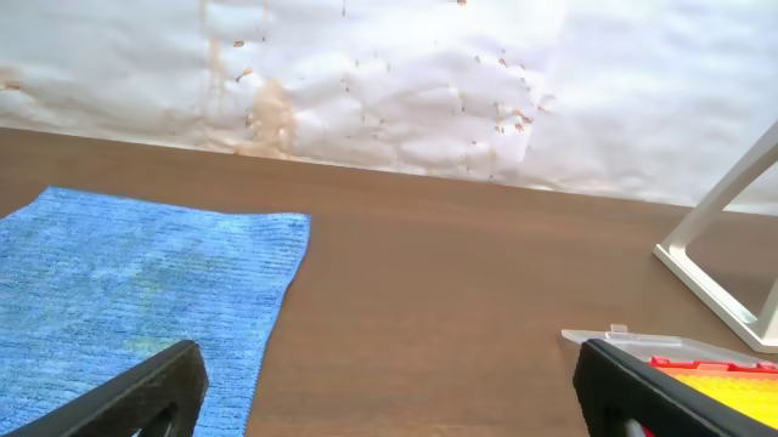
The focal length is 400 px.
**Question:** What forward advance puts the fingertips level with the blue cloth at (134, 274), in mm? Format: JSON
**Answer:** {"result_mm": 201}

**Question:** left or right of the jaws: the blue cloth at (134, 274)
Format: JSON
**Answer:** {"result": "left"}

